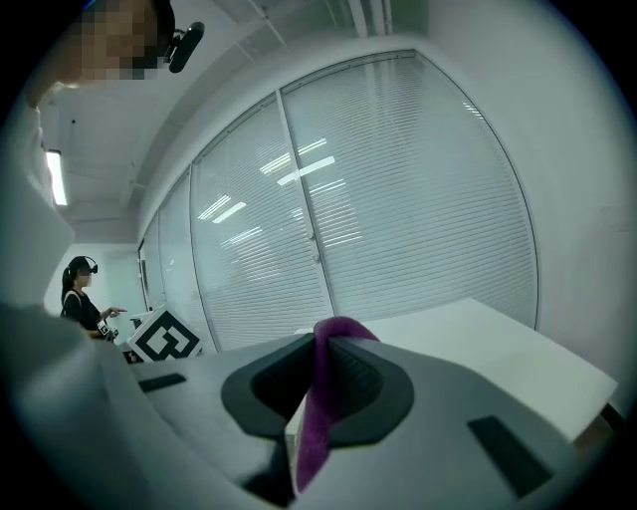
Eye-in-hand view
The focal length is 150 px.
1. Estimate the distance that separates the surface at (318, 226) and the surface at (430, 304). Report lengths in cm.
~61.0 centimeters.
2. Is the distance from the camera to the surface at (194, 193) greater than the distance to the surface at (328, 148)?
Yep.
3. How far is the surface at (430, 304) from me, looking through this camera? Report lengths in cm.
~54.2 centimeters.
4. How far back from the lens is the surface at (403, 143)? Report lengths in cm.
~53.2 centimeters.
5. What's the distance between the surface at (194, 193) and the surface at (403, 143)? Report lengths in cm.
~158.4 centimeters.
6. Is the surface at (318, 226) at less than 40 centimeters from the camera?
Nope.
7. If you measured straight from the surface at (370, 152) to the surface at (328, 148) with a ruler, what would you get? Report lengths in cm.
~20.8 centimeters.
